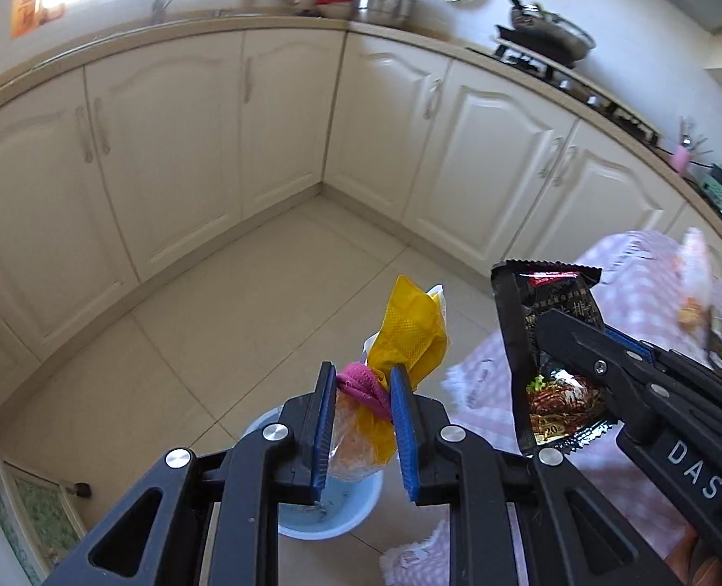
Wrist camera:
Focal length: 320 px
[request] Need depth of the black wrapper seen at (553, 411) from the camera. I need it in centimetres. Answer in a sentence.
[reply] The camera sees the black wrapper seen at (553, 411) at a depth of 9.2 cm.
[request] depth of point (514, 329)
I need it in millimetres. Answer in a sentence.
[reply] In camera coordinates, point (514, 329) has a depth of 116 mm.
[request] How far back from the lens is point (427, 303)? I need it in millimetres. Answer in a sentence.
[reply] Point (427, 303) has a depth from the camera of 119 mm.
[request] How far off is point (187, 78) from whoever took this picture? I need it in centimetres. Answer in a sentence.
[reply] The z-distance from the camera to point (187, 78) is 56.3 cm.
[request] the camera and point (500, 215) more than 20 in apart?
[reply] Yes.
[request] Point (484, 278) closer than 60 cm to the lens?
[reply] No.
